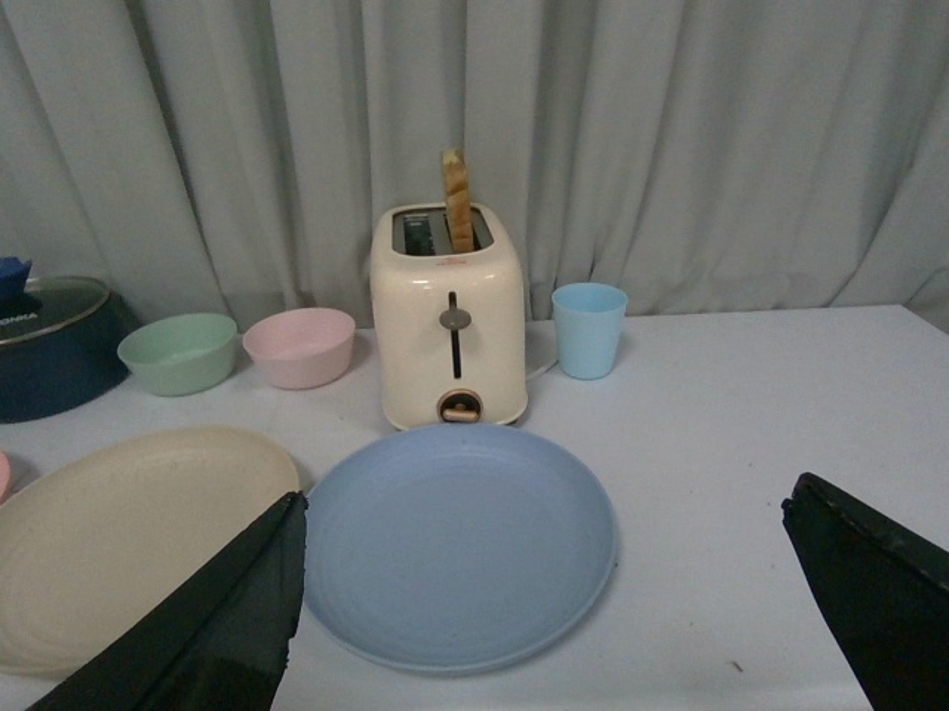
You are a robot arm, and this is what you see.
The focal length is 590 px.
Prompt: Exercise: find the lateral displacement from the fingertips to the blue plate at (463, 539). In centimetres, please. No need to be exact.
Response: 2 to the left

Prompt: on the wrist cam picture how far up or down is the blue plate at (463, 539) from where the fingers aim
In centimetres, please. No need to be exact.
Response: 26 down

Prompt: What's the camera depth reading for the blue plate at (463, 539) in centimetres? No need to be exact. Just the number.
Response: 43

